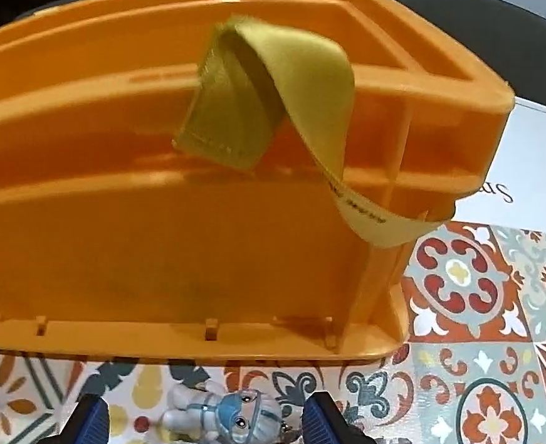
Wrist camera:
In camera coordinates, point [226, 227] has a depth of 124 millimetres.
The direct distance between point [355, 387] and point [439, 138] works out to 130 millimetres.
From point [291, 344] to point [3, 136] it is 147 millimetres.
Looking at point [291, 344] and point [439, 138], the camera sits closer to point [439, 138].
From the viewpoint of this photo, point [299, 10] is 224 millimetres away.
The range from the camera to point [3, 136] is 87 millimetres.
